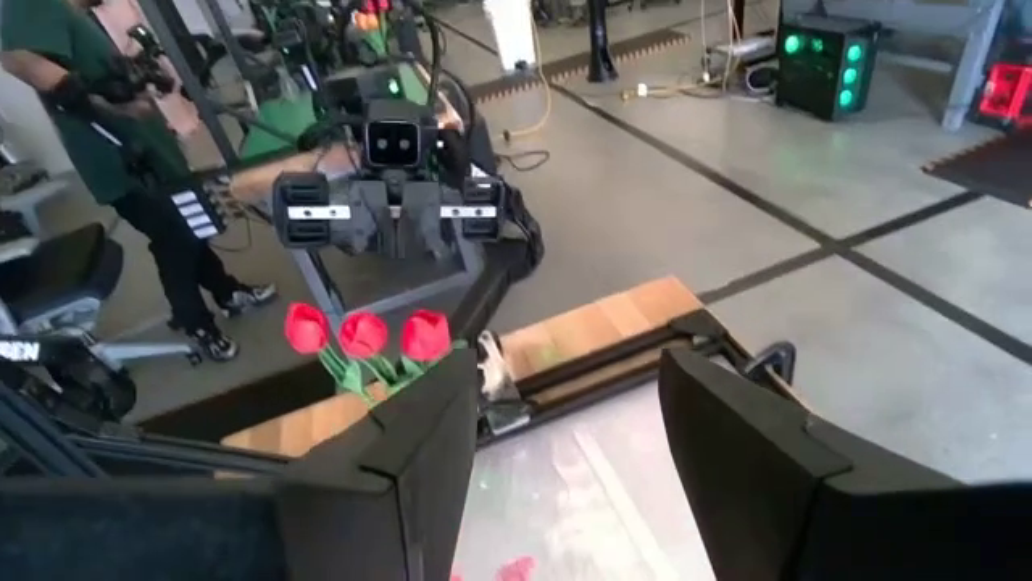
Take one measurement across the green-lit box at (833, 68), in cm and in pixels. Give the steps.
True size ≈ 49.6 cm
Opposite edges: (779, 64), (870, 72)
Size in pixels = sqrt((870 - 779)^2 + (72 - 64)^2) = 91 px
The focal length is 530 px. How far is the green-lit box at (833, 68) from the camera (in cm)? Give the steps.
Depth = focal length * true size / size in pixels = 530 * 49.6 / 91 = 288.9 cm
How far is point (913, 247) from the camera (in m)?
1.979
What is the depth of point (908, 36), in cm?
273.0
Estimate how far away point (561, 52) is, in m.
4.912
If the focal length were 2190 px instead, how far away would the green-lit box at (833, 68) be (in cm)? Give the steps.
Depth = focal length * true size / size in pixels = 2190 * 49.6 / 91 = 1193.7 cm
